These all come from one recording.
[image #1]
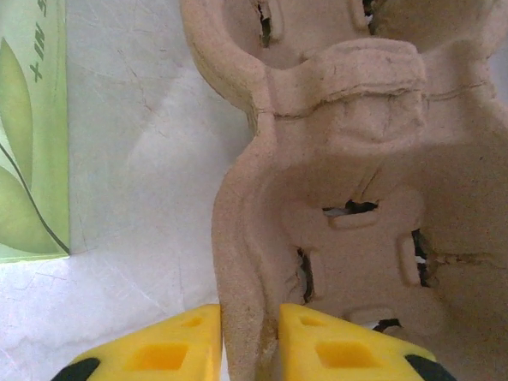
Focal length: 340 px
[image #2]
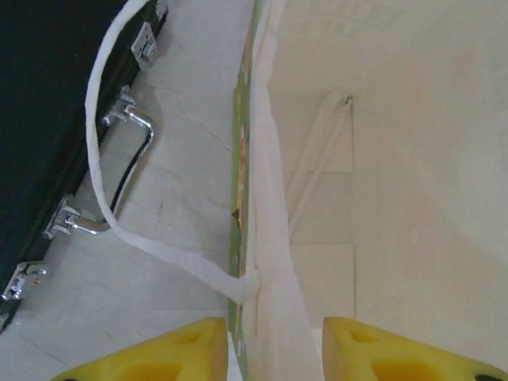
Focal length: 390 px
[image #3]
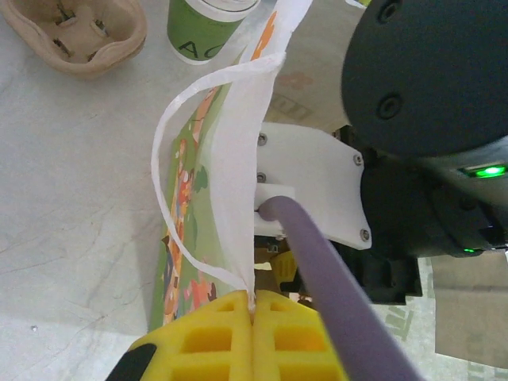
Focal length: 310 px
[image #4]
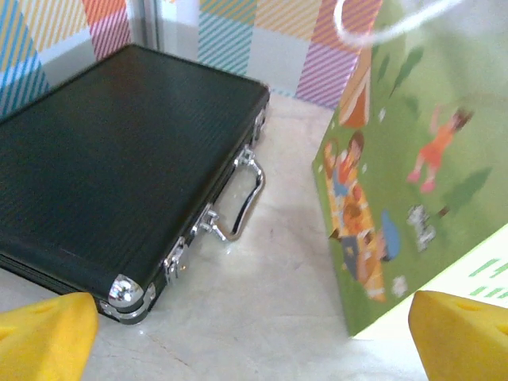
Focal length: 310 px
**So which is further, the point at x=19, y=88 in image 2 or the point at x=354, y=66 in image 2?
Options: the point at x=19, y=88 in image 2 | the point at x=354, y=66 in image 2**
the point at x=354, y=66 in image 2

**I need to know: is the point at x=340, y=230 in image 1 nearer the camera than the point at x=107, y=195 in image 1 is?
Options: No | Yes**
Yes

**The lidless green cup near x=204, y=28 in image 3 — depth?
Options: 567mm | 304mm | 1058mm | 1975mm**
304mm

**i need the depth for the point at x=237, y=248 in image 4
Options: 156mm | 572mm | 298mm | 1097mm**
298mm

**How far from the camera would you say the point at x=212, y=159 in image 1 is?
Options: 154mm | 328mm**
154mm

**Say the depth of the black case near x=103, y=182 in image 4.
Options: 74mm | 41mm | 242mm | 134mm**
242mm

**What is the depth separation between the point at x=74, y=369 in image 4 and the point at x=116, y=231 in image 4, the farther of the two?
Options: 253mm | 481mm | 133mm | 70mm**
133mm

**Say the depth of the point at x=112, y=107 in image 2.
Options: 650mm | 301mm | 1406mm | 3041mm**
301mm

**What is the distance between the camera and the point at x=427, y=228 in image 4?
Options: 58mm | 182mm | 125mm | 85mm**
182mm

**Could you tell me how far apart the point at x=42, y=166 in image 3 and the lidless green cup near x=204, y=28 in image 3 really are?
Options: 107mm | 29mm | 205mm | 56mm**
205mm

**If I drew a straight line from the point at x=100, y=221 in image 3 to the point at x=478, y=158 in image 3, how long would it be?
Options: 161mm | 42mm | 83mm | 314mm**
314mm

